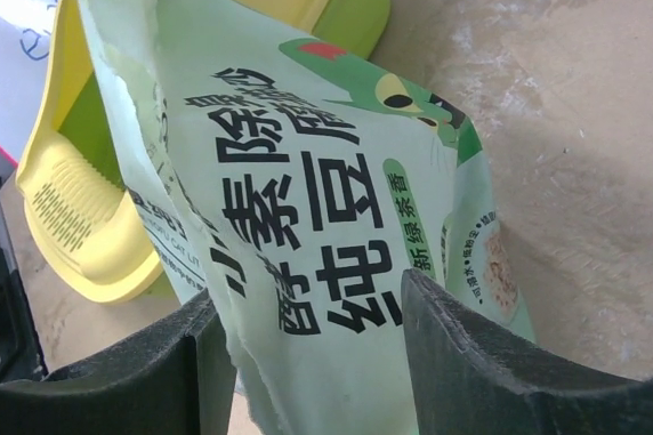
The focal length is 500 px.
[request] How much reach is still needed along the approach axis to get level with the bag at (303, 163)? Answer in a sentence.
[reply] Projected onto the approach axis, the distance from the fingertips to the bag comes to 3.6 cm.
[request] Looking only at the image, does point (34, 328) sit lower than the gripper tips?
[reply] Yes.
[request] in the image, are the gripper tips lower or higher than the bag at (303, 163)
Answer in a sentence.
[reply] In the image, the gripper tips appear lower than the bag at (303, 163).
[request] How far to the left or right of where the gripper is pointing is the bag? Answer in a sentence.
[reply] The side-to-side move that centers the gripper on the bag is 0.6 cm to the left.
